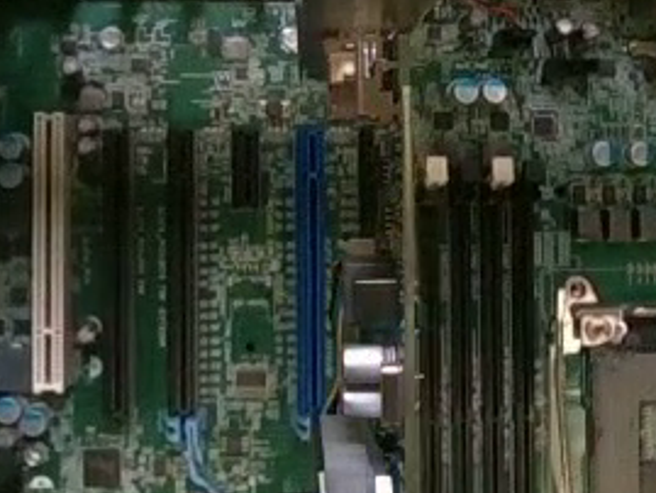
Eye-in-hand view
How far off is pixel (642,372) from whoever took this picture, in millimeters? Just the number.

322

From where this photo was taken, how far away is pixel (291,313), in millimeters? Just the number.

312

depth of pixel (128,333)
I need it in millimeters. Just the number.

304

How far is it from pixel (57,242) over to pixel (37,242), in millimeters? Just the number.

6

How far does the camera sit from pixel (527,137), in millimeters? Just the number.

317

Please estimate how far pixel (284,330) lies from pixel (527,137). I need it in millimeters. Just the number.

102

